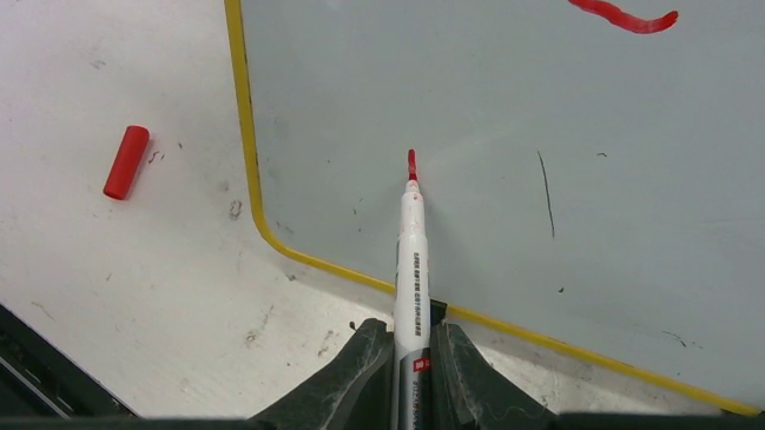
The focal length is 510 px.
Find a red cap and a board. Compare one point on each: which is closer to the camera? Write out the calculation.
Red cap: at (126, 163), depth ≈ 28.1 cm
Board: at (693, 223), depth ≈ 16.3 cm
Depths: 16.3 < 28.1
Answer: board
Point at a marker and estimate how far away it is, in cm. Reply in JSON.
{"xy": [411, 270], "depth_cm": 15.7}
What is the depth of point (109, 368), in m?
0.25
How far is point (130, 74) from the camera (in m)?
0.31
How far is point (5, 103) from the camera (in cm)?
31.0
